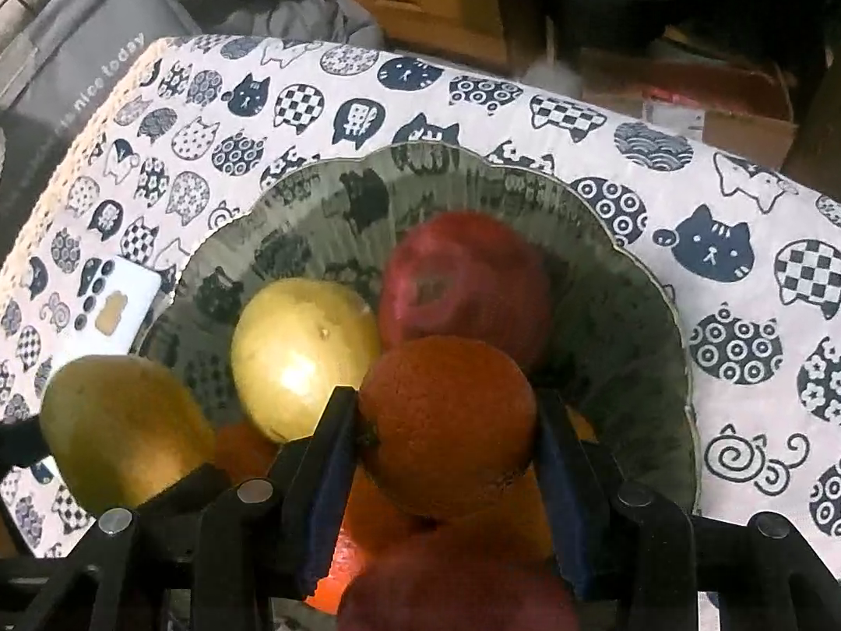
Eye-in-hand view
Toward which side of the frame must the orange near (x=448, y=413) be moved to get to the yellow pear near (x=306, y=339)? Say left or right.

Left.

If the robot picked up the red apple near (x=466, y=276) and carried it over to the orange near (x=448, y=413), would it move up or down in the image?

Down.

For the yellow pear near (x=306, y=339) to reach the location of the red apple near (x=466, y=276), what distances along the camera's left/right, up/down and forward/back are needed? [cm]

Right by 5.8 centimeters, then up by 2.3 centimeters, then back by 1.0 centimeters.

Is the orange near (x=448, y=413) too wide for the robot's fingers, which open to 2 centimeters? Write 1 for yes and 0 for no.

1

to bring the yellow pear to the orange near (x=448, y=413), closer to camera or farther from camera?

Closer.

